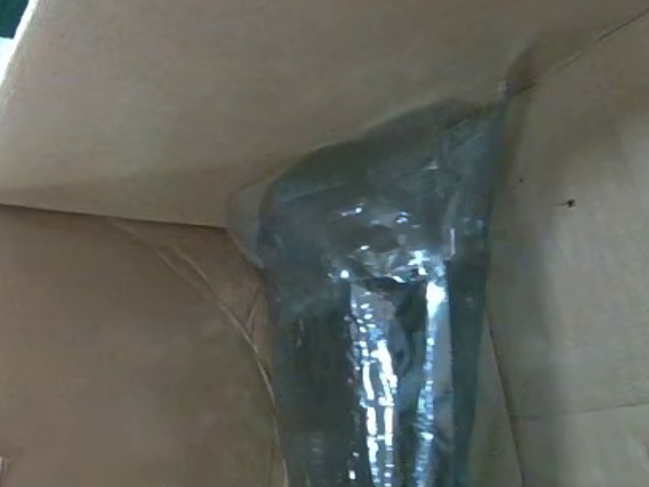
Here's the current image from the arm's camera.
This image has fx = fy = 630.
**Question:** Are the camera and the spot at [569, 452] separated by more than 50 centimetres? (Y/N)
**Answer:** N

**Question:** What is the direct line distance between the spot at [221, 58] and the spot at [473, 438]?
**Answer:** About 16.1 centimetres

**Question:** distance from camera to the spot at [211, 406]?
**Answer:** About 28.0 centimetres

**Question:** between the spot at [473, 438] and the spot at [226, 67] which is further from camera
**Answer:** The spot at [473, 438]

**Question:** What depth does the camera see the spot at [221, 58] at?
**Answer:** About 18.7 centimetres

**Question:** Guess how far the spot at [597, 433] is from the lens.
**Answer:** About 19.9 centimetres

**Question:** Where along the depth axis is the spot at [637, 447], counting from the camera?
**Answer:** About 19.0 centimetres

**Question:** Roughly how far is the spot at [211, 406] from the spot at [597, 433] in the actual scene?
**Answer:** About 15.9 centimetres

